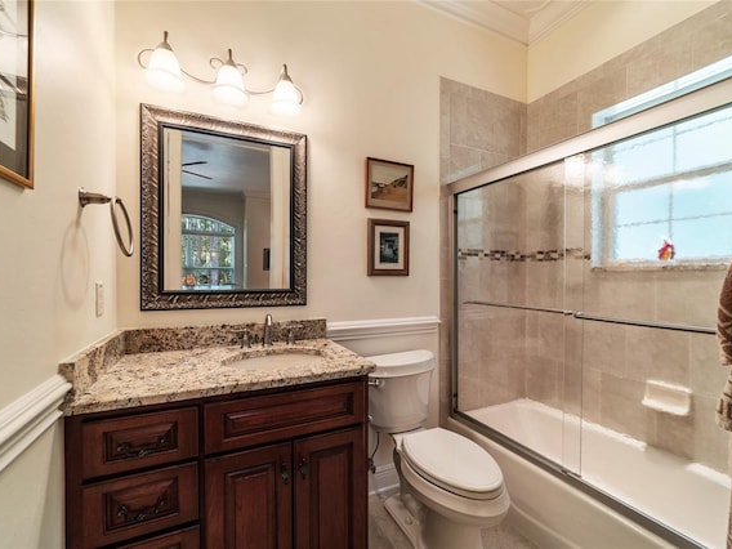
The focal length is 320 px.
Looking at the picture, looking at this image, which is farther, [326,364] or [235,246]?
[235,246]

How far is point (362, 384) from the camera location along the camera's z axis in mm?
1240

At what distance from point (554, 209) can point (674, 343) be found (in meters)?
0.95

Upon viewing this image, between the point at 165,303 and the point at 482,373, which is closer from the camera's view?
the point at 165,303

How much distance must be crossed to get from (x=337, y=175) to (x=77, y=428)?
1456mm

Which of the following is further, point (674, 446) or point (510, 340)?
point (510, 340)

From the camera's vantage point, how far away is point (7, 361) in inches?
23.6

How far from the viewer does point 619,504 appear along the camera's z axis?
1319mm

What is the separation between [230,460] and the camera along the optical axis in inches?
39.8

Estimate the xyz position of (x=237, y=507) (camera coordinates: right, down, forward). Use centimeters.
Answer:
(-41, 74, 102)

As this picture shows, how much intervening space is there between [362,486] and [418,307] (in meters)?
1.03

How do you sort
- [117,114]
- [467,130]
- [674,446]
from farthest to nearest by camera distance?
[467,130], [674,446], [117,114]

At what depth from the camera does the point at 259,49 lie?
62.2 inches

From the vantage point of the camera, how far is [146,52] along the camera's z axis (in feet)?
4.51

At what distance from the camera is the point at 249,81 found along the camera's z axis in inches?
61.5

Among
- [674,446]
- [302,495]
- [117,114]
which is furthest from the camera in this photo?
[674,446]

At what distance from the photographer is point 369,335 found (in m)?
1.83

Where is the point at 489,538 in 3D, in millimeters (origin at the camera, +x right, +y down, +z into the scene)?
(585, 1261, 1577)

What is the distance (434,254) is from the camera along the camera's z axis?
6.73 feet

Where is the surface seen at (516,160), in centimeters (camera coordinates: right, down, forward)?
(81, -62, 179)

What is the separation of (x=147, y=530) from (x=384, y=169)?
71.1 inches

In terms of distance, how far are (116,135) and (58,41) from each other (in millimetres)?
553

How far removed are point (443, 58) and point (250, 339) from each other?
2060 mm
